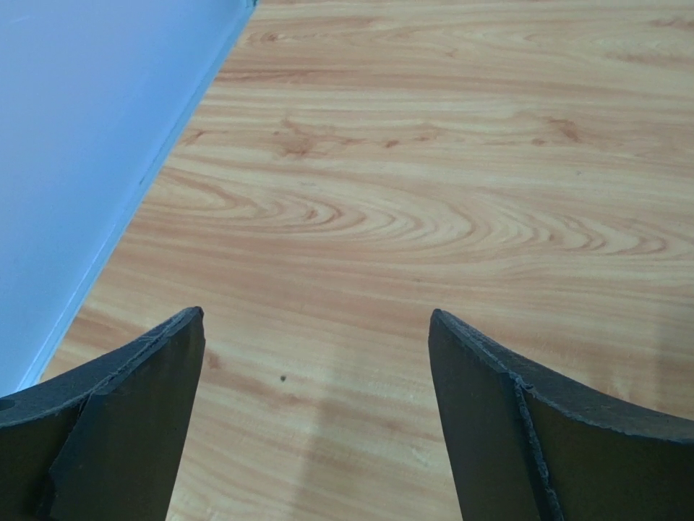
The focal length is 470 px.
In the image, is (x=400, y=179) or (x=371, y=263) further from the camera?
(x=400, y=179)

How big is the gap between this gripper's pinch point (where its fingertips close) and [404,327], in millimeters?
125

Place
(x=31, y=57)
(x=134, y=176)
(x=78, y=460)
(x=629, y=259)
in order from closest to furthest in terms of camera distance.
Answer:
(x=78, y=460), (x=629, y=259), (x=31, y=57), (x=134, y=176)

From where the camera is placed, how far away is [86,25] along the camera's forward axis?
337mm

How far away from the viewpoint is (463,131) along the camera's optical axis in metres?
0.332

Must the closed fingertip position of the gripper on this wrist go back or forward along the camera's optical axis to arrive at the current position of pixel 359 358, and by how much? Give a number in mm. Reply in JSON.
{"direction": "forward", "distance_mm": 111}

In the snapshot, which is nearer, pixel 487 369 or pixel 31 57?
pixel 487 369

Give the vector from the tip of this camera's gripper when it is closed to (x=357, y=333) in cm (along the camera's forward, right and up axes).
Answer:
(11.9, 1.6, -2.1)

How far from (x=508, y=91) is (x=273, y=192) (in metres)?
0.183

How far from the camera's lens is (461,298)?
269 mm

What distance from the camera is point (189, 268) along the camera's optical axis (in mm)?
311

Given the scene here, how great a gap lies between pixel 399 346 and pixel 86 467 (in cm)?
20.1

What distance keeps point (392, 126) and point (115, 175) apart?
221mm

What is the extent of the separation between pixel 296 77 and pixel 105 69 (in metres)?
0.152

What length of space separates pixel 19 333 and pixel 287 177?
0.700 feet

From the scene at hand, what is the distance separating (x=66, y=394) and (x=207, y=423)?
191mm

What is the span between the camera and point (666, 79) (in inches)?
12.70

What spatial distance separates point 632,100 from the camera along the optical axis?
1.046 feet

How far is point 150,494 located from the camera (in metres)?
0.101

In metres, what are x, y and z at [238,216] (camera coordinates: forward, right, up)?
(0.327, -0.077, 0.031)

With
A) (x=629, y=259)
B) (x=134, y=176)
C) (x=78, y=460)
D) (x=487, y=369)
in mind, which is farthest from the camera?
(x=134, y=176)

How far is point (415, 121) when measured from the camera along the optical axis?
13.54 inches

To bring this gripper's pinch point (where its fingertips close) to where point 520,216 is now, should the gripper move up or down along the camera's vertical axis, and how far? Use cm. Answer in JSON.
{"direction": "up", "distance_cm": 4.7}

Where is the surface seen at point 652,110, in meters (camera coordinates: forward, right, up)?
(0.312, 0.195, 0.096)

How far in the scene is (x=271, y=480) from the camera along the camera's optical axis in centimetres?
23.4

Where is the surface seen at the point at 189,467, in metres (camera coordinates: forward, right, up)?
(0.244, -0.084, -0.111)

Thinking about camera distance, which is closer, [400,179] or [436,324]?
[436,324]
